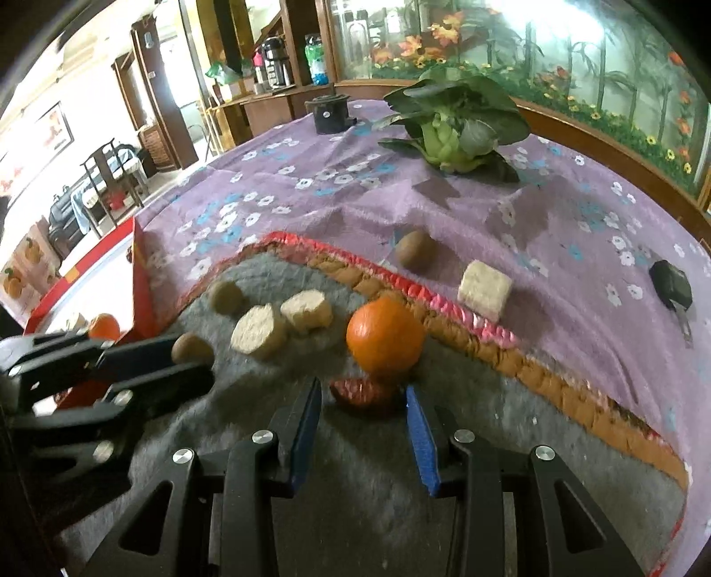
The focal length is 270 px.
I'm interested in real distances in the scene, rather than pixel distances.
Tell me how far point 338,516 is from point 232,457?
0.210ft

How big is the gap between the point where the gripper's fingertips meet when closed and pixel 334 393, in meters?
0.01

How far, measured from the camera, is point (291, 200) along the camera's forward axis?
9.78 inches

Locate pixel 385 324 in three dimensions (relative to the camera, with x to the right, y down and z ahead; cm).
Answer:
(1.1, 0.4, 11.3)

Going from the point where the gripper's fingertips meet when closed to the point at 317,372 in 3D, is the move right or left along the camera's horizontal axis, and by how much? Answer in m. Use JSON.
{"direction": "left", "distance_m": 0.022}

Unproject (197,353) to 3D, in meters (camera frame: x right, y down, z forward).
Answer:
(-0.080, 0.019, 0.119)

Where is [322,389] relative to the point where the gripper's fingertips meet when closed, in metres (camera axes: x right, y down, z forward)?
(-0.019, 0.000, 0.003)

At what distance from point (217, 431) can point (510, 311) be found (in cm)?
17.4

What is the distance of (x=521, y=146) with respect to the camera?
1.013ft

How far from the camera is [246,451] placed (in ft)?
0.22

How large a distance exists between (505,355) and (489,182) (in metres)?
0.21

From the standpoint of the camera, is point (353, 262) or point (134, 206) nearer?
point (353, 262)

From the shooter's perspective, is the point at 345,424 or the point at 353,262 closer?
the point at 345,424

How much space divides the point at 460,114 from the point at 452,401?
257 mm

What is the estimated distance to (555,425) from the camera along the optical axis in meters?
0.10

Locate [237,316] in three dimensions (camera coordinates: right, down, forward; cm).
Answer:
(-7.7, 0.0, 16.2)

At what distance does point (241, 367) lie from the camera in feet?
0.46

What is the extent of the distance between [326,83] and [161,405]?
5.091 ft

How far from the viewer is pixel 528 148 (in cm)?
30.5

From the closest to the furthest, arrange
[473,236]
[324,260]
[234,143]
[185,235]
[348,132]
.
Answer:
1. [473,236]
2. [324,260]
3. [185,235]
4. [348,132]
5. [234,143]

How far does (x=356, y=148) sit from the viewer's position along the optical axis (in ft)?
1.04

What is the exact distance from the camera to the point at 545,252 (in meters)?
0.18

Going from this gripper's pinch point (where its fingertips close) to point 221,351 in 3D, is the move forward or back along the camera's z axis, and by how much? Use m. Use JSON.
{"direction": "forward", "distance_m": 0.022}

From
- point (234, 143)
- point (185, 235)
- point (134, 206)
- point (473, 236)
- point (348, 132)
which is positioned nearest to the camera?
point (473, 236)

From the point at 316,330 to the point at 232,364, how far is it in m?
0.05

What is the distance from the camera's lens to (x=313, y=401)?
9.9 cm

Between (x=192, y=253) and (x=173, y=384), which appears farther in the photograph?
(x=192, y=253)
